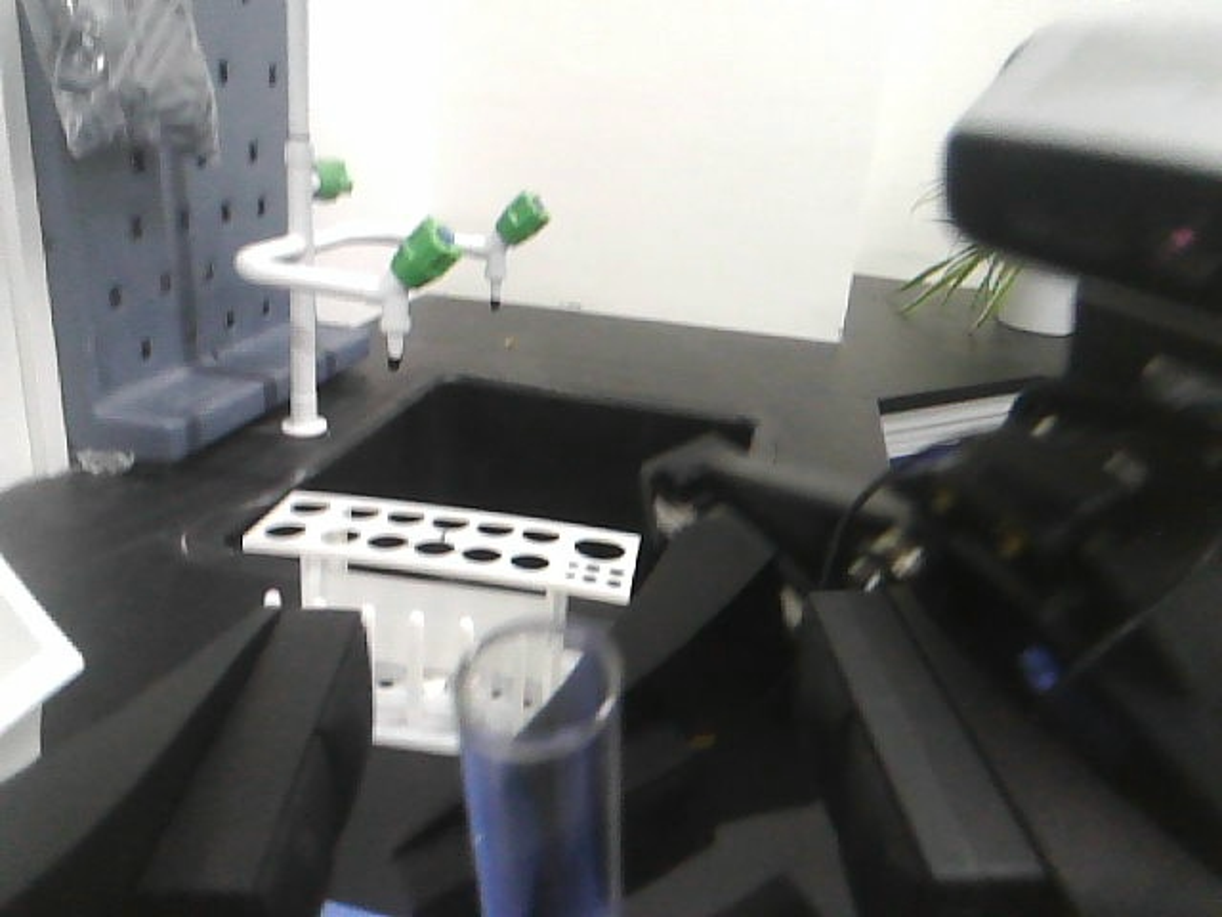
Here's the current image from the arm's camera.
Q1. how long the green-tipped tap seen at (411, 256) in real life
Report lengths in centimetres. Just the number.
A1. 5.6

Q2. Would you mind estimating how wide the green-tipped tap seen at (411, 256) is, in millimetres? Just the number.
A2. 39

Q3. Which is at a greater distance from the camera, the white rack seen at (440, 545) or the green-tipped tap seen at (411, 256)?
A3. green-tipped tap

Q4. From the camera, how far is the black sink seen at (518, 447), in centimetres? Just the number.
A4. 116.8

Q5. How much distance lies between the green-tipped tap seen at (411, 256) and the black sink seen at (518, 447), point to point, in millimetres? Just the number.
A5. 460

